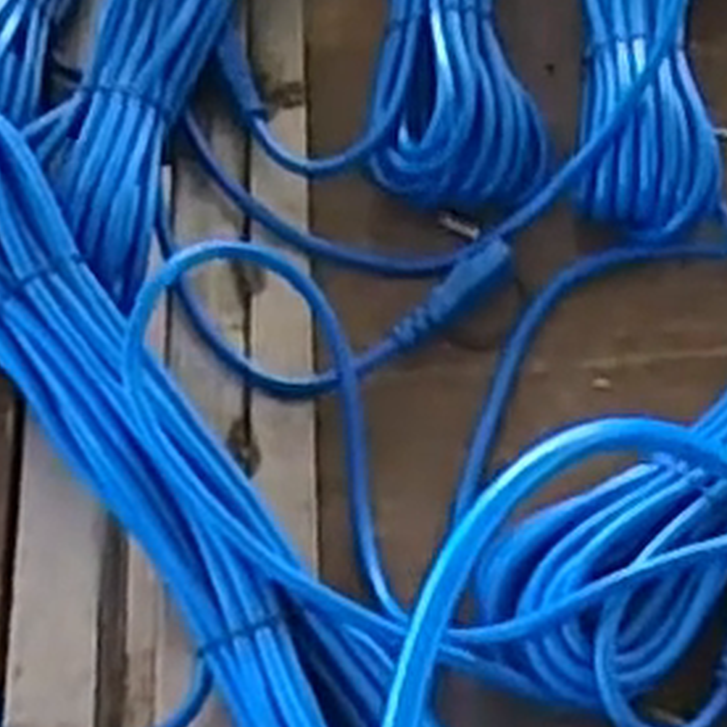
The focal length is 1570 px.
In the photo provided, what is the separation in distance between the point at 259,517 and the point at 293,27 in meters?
0.299

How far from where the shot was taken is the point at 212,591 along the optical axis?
570mm

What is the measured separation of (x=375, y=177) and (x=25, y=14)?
0.181 m

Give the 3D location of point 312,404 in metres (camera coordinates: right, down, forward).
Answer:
(-0.021, 0.017, 0.667)

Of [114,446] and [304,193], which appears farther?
[304,193]

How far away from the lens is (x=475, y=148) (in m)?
0.700

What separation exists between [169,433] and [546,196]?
8.16 inches

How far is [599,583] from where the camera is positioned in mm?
569

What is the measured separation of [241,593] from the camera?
1.869ft

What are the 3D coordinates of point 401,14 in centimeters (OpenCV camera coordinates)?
(1.8, -16.6, 74.3)

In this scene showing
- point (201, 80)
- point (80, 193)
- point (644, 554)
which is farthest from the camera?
point (201, 80)

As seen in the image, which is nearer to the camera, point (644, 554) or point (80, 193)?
point (644, 554)

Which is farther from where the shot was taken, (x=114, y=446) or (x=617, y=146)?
(x=617, y=146)

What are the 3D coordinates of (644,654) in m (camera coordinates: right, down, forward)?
(0.101, 0.105, 0.563)

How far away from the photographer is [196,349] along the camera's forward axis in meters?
0.678

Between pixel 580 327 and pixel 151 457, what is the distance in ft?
0.684

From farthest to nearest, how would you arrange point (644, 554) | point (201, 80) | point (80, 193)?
point (201, 80)
point (80, 193)
point (644, 554)

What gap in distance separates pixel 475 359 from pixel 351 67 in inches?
7.10

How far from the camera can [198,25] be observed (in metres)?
0.735

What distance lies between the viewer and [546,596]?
56.8cm

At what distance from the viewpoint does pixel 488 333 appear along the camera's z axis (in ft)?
2.262

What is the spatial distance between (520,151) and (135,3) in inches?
7.39

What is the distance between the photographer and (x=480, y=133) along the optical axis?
704mm
